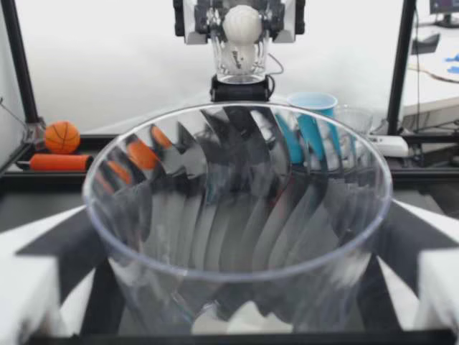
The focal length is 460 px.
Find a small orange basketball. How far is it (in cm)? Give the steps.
Pixel: (62, 137)
Edges: (44, 137), (79, 137)
Size in pixels = 79 − 44 = 35 px
True size ≈ 6.4 cm
Depth = focal length × true size ÷ size in pixels = 460 × 6.4 ÷ 35 = 84.1 cm
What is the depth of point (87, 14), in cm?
90.5
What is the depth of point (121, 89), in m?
1.01
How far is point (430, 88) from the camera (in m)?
1.13
